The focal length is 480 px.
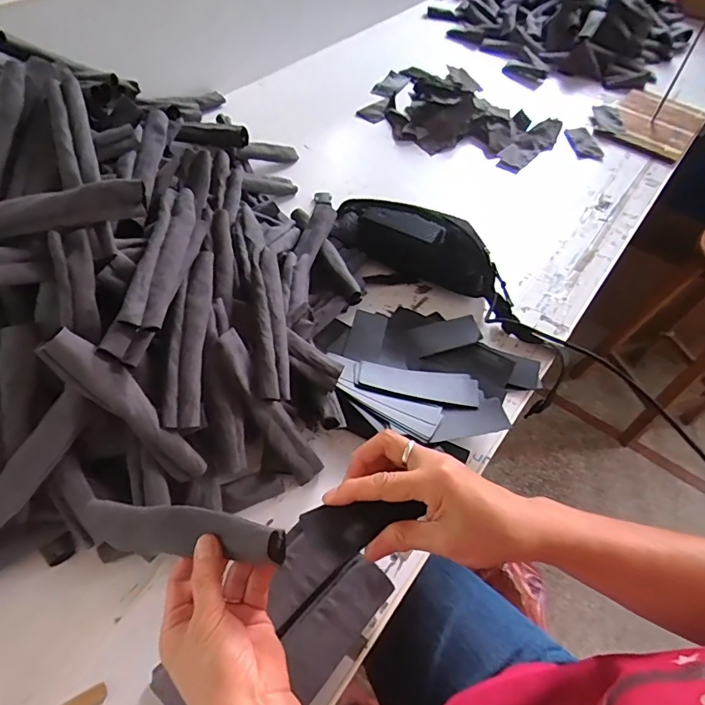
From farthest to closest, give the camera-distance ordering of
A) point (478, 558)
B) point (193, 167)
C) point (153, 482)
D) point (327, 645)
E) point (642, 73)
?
point (642, 73), point (193, 167), point (153, 482), point (327, 645), point (478, 558)

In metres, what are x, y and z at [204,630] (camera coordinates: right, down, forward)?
(-0.099, 0.186, 0.321)

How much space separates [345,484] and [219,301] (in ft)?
0.89

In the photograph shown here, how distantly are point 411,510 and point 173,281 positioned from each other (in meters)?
0.31

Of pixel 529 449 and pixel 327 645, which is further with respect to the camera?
pixel 529 449

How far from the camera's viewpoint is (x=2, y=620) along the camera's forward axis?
444 mm

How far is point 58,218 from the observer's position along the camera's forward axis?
437 millimetres

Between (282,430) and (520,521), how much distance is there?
27.0cm

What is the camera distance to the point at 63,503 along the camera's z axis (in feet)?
1.50

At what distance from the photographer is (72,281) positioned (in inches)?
16.69

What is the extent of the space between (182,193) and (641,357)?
5.240 feet

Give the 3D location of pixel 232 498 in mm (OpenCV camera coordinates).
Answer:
(-129, 156, 513)

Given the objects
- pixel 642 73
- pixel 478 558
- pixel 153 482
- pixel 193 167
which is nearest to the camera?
pixel 478 558

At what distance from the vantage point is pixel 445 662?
504 millimetres

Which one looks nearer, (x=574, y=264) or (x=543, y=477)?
(x=574, y=264)

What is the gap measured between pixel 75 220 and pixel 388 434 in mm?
346

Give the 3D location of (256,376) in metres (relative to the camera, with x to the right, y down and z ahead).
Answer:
(-0.103, 0.025, 0.509)

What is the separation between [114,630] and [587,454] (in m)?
1.33

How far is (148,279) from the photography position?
450mm

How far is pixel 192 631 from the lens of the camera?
322 millimetres

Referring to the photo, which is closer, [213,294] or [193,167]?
[213,294]

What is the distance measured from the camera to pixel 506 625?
20.65 inches

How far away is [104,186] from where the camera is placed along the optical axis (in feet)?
1.44
